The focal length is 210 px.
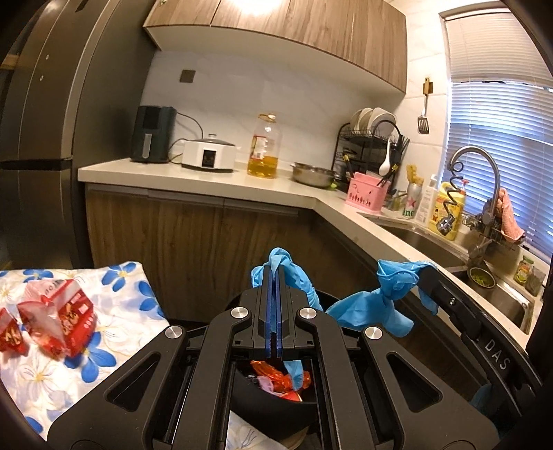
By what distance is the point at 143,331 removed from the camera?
25.8 centimetres

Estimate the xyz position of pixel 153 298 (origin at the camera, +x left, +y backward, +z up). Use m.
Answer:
(0.227, -0.333, -0.147)

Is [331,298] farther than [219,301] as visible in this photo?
No

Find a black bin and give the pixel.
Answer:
(273, 405)

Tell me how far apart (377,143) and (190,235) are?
1.069 metres

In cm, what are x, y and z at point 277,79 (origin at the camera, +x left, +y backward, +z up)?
(-2.3, -111.8, 88.8)

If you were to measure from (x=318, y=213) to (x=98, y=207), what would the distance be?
34.77 inches

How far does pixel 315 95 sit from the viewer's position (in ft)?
3.930

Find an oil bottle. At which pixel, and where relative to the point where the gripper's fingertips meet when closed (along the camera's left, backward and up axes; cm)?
(264,149), offset (4.6, -90.7, 40.0)

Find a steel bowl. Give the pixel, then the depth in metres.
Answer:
[313,175], 1.125 metres

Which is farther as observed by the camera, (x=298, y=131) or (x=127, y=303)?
(x=298, y=131)

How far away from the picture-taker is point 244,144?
1213 millimetres

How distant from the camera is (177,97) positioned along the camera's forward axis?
1024 millimetres

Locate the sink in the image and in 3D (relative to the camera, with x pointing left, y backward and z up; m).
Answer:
[425, 242], at (-0.623, -0.700, -0.090)

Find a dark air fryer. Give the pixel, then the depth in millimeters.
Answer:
[152,138], 856 millimeters

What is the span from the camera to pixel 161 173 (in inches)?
27.31

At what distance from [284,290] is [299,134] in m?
1.315

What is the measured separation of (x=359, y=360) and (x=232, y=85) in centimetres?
137.2

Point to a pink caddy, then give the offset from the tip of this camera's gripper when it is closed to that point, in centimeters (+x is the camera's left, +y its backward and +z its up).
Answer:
(366, 194), offset (-36.1, -63.0, 13.7)

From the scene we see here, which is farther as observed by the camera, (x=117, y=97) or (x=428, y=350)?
(x=117, y=97)

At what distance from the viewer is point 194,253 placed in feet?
2.599

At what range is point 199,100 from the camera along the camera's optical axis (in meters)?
1.066

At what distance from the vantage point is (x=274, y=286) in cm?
10.7
